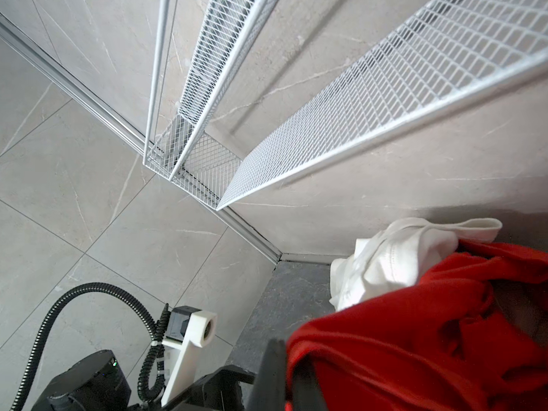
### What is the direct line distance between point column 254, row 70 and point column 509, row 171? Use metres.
About 0.290 m, straight-line.

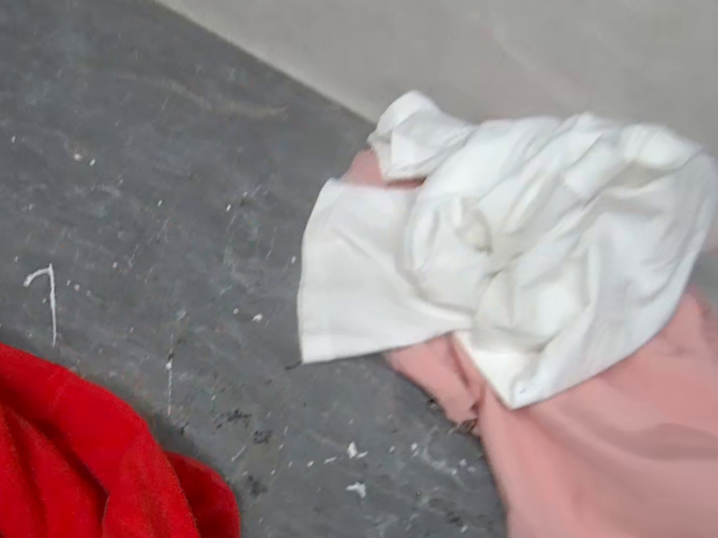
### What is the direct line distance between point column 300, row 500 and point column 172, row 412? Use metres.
About 0.091 m, straight-line.

